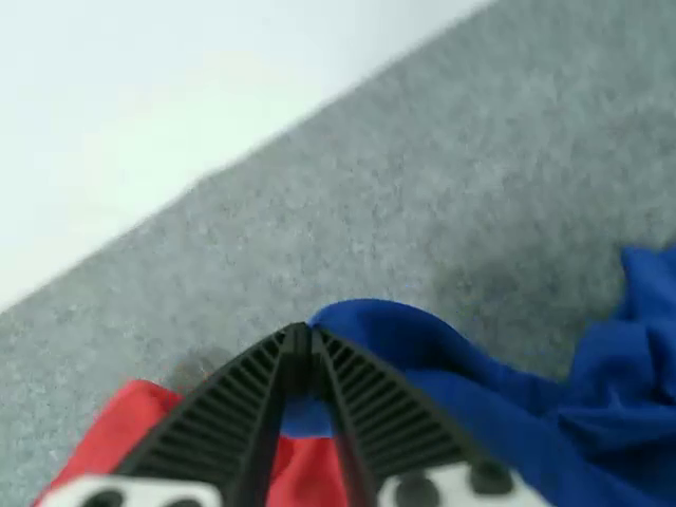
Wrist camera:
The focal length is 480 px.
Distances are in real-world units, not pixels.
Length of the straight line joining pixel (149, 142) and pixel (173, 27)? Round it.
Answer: 0.10 m.
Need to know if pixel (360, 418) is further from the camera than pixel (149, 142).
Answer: No.
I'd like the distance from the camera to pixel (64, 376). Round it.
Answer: 0.42 m.
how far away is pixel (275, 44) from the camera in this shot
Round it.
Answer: 0.38 m.
